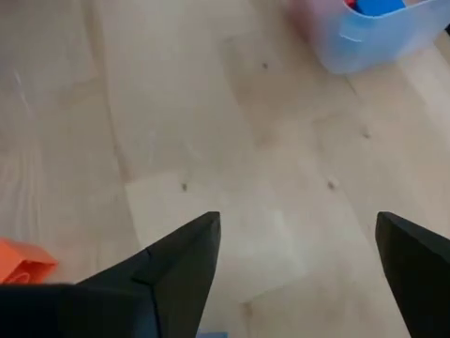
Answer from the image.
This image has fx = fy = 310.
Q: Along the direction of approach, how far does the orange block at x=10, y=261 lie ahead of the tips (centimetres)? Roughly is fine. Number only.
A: 3
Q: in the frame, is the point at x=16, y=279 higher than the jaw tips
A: no
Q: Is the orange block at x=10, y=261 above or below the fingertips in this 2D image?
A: below
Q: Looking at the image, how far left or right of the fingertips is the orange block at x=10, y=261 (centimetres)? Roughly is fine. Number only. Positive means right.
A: -14
